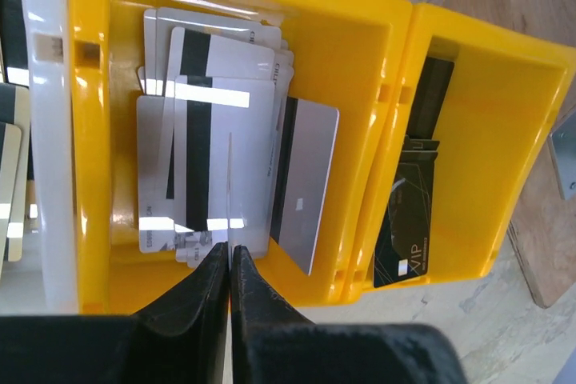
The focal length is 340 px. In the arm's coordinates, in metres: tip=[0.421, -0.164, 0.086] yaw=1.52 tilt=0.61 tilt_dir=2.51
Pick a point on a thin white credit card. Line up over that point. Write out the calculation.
Thin white credit card: pixel (229, 184)
Spot straight below the gripper: (201, 207)
Offset right in the picture: about 0.017 m
Offset up in the picture: about 0.012 m
Picture right, in the arm's axes = (cos(yaw), sin(yaw)) = (cos(1.52), sin(1.52)) = (0.051, 0.999)
Picture up, in the arm's axes = (-sin(yaw), cos(yaw)) = (-0.999, 0.051)
Move = offset right * picture right + offset up * picture up = 0.017 * (0.051, 0.999) + 0.012 * (-0.999, 0.051) = (-0.011, 0.018) m
Target = tip + move = (0.421, -0.164) + (-0.011, 0.018) = (0.410, -0.146) m
Distance to move = sqrt((-0.011)^2 + 0.018^2) = 0.021 m
Lined up to begin with (within 0.02 m)? 0.021 >= 0.02, so no
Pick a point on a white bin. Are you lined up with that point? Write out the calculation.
White bin: pixel (50, 160)
Spot straight below the gripper: (201, 207)
Offset right in the picture: about -0.060 m
Offset up in the picture: about 0.047 m
Picture right, in the arm's axes = (cos(yaw), sin(yaw)) = (cos(1.52), sin(1.52)) = (0.051, 0.999)
Picture up, in the arm's axes = (-sin(yaw), cos(yaw)) = (-0.999, 0.051)
Move = offset right * picture right + offset up * picture up = -0.060 * (0.051, 0.999) + 0.047 * (-0.999, 0.051) = (-0.050, -0.058) m
Target = tip + move = (0.421, -0.164) + (-0.050, -0.058) = (0.371, -0.222) m
Distance to move = sqrt((-0.050)^2 + (-0.058)^2) = 0.077 m
Lined up (within 0.02 m)? 0.077 >= 0.02, so no
